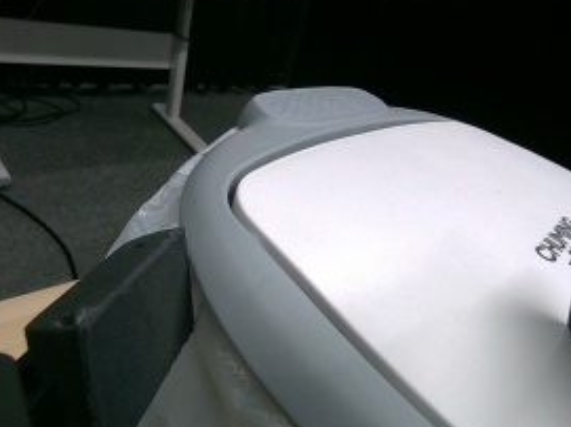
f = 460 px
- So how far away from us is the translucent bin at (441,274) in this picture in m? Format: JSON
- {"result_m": 0.13}
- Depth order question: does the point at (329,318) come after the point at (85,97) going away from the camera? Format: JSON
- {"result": false}
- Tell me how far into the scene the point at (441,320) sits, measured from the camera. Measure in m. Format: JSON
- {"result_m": 0.10}
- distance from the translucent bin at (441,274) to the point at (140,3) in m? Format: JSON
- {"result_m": 2.14}
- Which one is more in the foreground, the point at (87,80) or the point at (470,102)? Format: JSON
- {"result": "point at (470,102)"}
